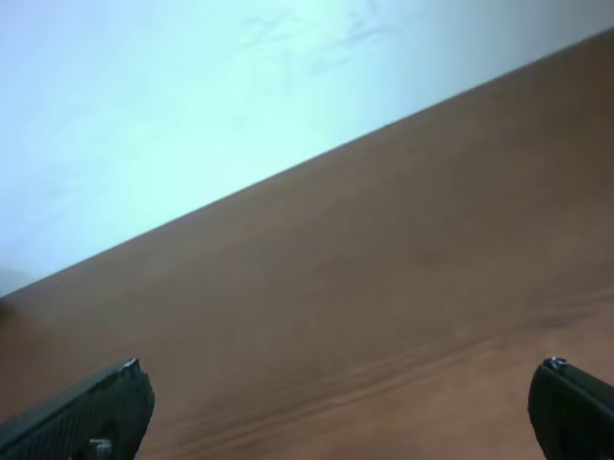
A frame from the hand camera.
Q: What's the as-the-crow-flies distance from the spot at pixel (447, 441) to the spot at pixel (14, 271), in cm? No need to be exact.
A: 73 cm
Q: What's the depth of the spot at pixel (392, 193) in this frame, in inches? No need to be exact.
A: 19 in
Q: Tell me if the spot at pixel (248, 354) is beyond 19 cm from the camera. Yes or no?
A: yes
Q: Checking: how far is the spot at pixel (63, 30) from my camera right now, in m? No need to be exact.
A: 0.53 m
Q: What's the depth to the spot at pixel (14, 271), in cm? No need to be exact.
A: 71 cm
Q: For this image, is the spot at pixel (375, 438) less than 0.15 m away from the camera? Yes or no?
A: no
